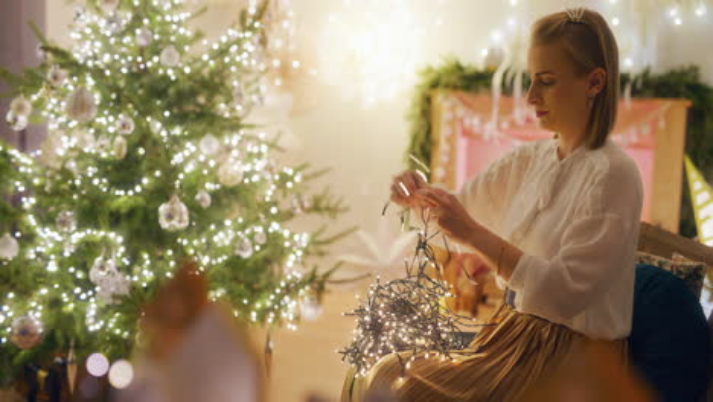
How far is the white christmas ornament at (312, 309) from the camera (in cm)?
287.3
